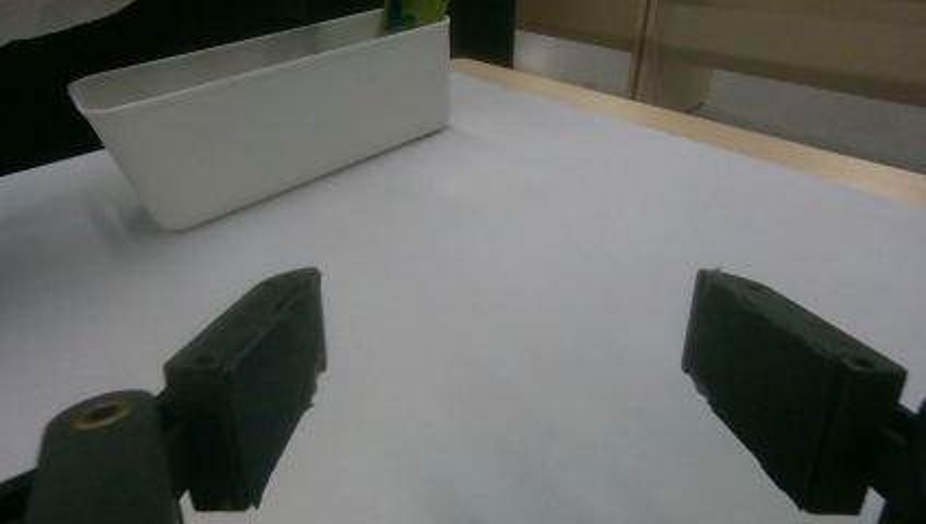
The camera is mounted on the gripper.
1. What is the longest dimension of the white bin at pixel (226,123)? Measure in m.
0.256
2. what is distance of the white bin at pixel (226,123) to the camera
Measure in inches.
12.7
